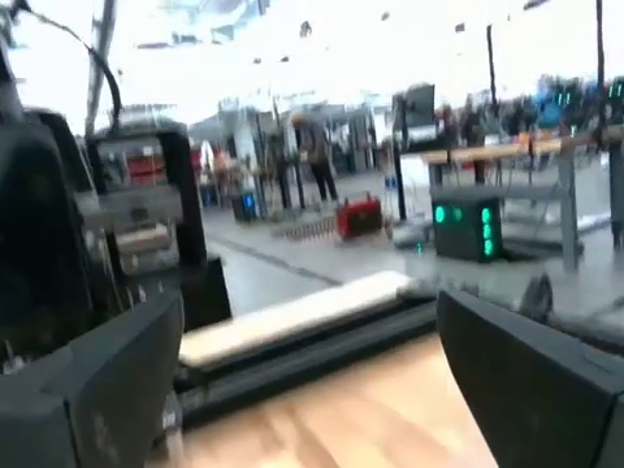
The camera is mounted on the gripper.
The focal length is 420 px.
Query: I want the one farther from the camera, the surface at x=255, y=216 or the surface at x=105, y=222. Tell me briefly.
Result: The surface at x=255, y=216 is further.
Query: which is deeper the surface at x=212, y=341 or the surface at x=399, y=238
Tell me briefly.
Result: The surface at x=399, y=238.
Query: If I'm looking through this camera, how far away is the surface at x=516, y=185? Tell me briefly.
Result: About 3.11 m from the camera.
Query: Give me the range from the camera to the surface at x=128, y=356. Tell me briefly.
Result: Maybe 0.07 m.
Query: Tell me the distance between the camera and the surface at x=455, y=70. Tell me briefly.
Result: Roughly 4.49 m.
Query: Compute the norm of the vector from the surface at x=105, y=222 to the surface at x=455, y=70. Tell me briefly.
Result: They're about 4.92 m apart.
Query: distance the surface at x=212, y=341 and the surface at x=399, y=238
Tell me briefly.
Result: Straight line: 3.54 m.
